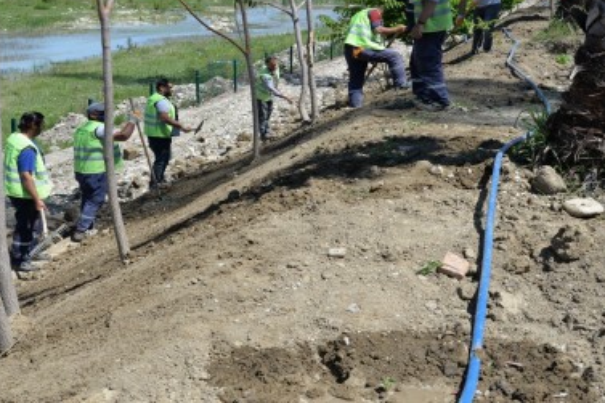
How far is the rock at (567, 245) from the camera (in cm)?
540.2
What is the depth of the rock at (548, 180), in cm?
614.1
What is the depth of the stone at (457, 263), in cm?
532.8
